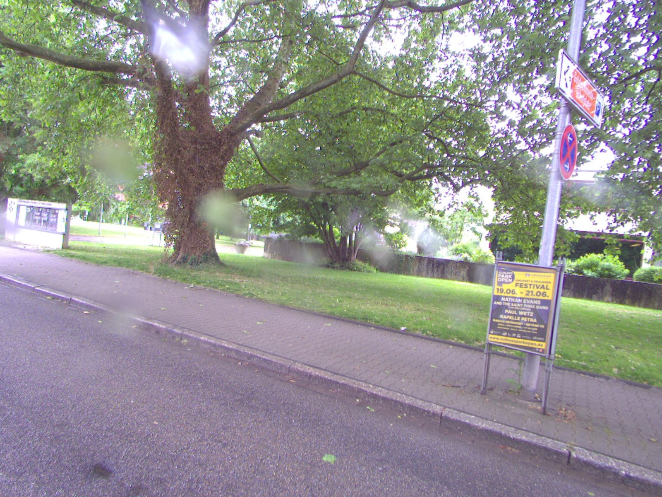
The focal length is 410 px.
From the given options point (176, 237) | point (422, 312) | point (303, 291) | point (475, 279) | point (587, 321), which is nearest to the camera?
point (422, 312)

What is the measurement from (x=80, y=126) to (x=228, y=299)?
1290 centimetres

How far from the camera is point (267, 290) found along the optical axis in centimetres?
1039

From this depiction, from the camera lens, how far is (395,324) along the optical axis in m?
7.80

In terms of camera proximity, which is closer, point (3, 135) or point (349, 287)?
point (349, 287)

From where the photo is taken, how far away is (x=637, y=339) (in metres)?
9.56

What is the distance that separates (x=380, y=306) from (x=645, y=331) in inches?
298

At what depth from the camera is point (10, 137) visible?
32.4m

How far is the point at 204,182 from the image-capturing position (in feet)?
43.6

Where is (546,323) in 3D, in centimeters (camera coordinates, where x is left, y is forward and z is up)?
(-229, 435, -77)

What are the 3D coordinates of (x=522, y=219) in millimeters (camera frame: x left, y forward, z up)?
(-8298, 17864, 1208)

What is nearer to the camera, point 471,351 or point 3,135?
point 471,351

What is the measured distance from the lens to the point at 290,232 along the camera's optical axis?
27.1 metres

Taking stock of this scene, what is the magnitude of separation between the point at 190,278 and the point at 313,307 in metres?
4.07

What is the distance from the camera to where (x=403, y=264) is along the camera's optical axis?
1044 inches

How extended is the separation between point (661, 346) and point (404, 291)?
7876mm

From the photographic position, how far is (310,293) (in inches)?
433

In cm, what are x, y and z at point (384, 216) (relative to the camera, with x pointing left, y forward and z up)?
(-293, 2240, 168)

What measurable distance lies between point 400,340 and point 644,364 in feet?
12.8

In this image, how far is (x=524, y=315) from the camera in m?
4.50

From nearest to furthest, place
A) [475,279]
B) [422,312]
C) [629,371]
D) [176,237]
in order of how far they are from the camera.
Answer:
[629,371] → [422,312] → [176,237] → [475,279]

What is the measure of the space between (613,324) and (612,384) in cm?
751

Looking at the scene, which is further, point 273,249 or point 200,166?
point 273,249
